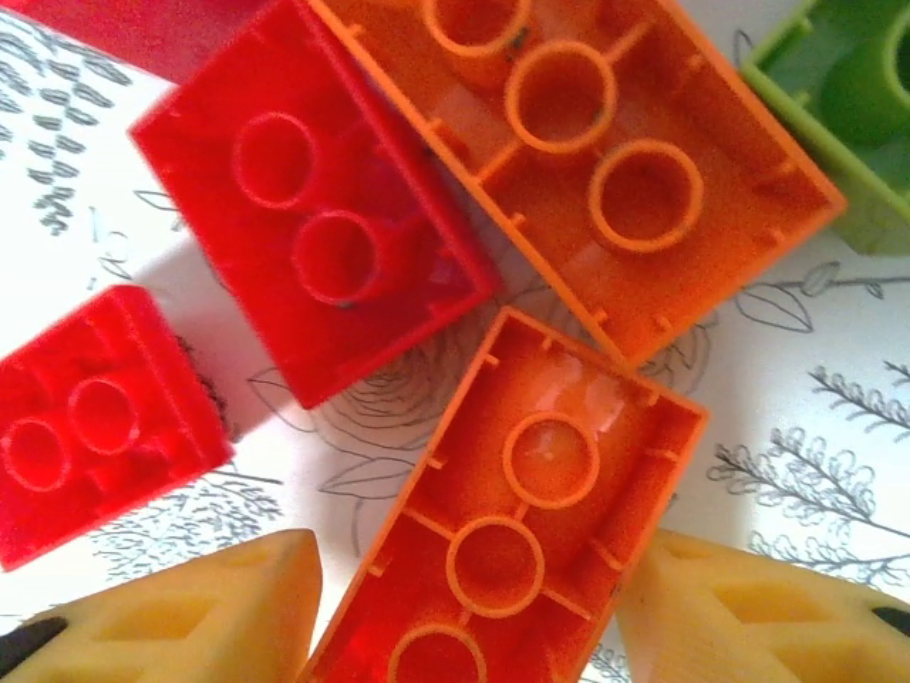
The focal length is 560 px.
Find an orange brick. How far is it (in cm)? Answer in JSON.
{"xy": [511, 498], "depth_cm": 8.0}
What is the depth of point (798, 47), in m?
0.075
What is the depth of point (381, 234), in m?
0.075
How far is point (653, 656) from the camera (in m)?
0.074
